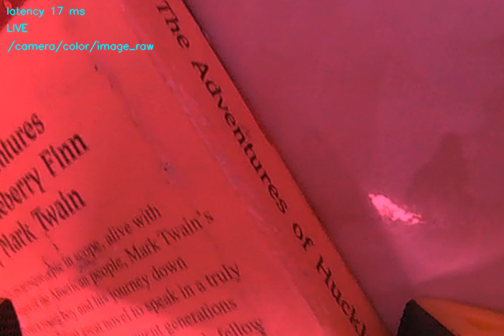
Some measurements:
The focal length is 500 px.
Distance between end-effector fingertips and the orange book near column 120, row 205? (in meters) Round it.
0.03 metres.

